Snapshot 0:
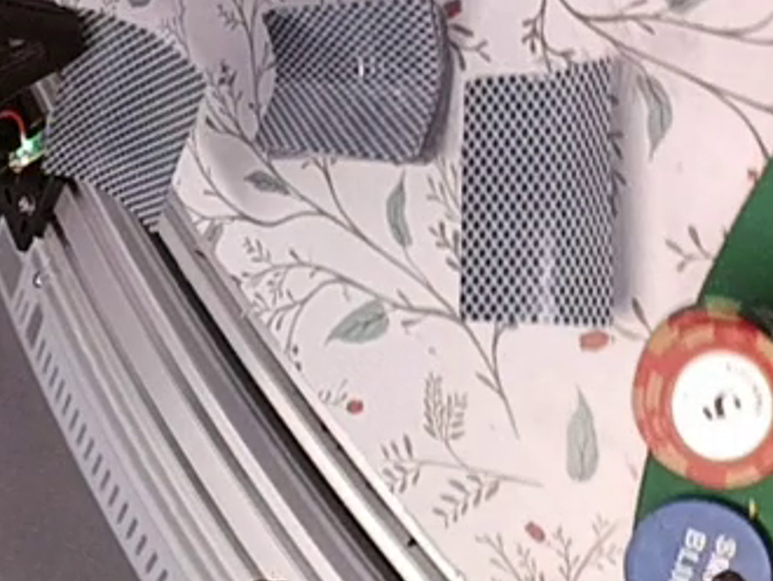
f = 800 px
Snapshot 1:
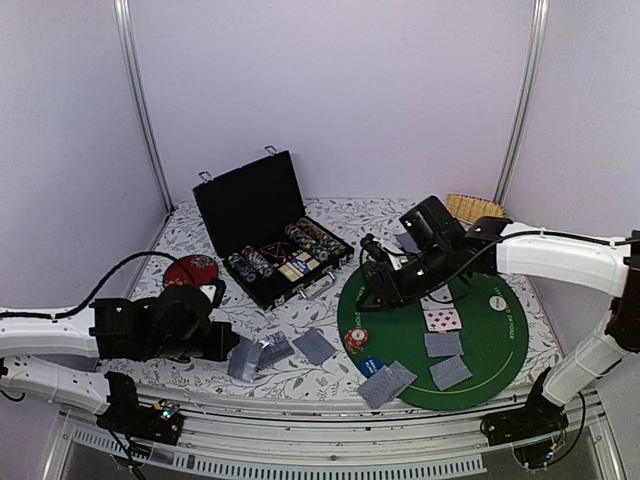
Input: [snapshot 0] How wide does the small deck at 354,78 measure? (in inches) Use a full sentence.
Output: The estimated width of the small deck at 354,78 is 2.3 inches.
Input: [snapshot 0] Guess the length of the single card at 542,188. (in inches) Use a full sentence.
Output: Taking its longest dimension, the single card at 542,188 measures about 3.3 inches.
